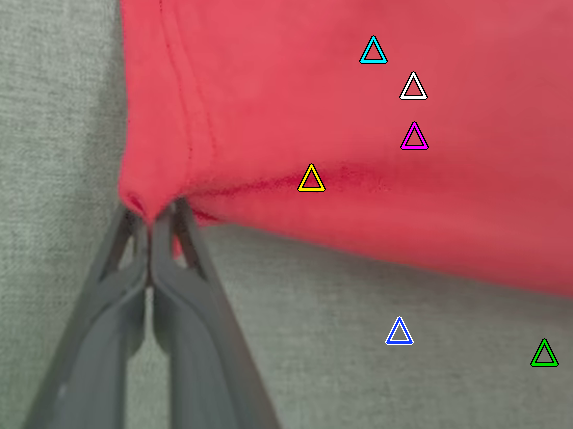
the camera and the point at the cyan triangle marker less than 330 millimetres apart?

Yes.

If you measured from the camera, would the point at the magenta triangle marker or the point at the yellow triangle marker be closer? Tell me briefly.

The nearer one is the point at the yellow triangle marker.

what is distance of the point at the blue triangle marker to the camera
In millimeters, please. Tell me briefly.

About 168 millimetres.

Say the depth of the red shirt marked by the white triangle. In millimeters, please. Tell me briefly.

Looks like 217 millimetres.

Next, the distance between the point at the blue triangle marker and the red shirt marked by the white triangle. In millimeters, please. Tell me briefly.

They're about 100 millimetres apart.

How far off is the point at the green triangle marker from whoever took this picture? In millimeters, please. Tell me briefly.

About 202 millimetres from the camera.

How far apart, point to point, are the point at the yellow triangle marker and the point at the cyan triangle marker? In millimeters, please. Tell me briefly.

~78 millimetres

